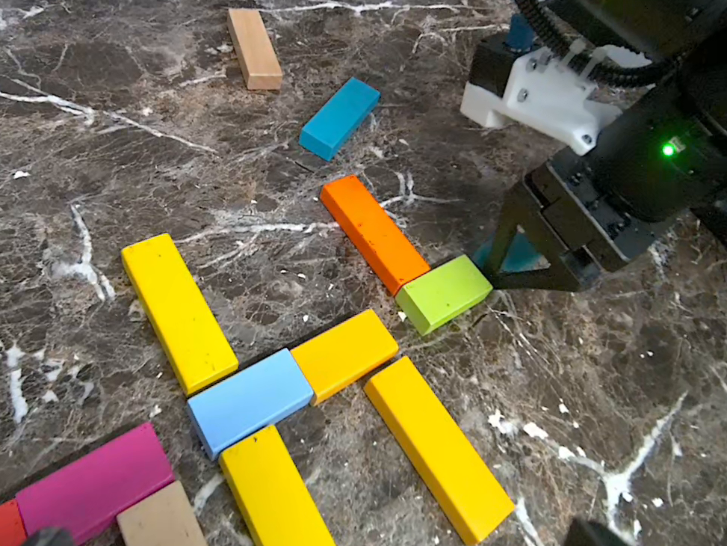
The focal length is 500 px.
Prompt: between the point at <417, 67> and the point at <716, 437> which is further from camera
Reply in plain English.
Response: The point at <417, 67> is farther.

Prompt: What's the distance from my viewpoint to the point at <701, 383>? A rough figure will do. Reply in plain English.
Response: About 381 mm from the camera.

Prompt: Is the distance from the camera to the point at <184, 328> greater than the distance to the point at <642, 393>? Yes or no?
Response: no

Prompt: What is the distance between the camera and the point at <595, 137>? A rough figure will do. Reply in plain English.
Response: Maybe 297 mm.

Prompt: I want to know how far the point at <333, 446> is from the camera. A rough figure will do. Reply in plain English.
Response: Looks like 272 mm.

